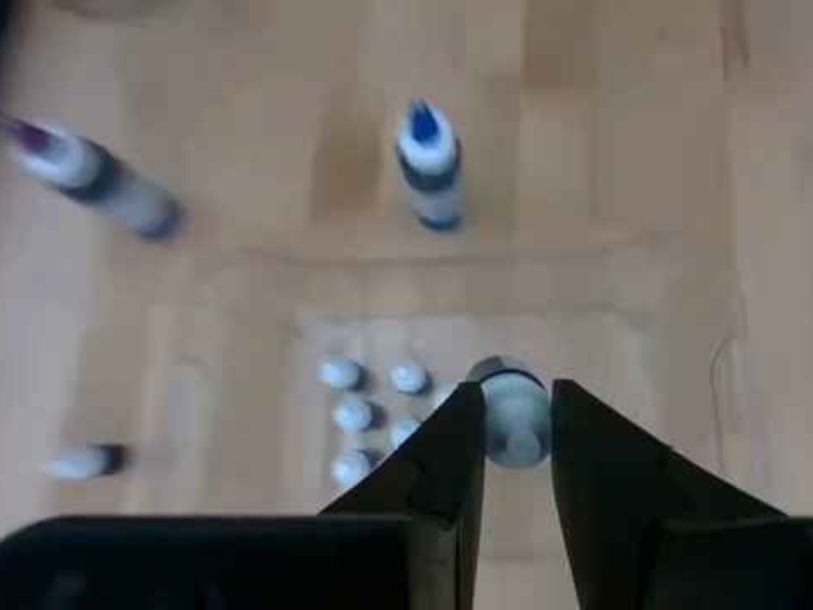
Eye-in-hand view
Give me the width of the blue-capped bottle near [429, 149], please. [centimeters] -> My estimate is 3.1 centimeters.
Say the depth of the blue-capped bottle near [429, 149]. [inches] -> Depth: 10.7 inches.
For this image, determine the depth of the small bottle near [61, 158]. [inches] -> 11.1 inches, roughly.
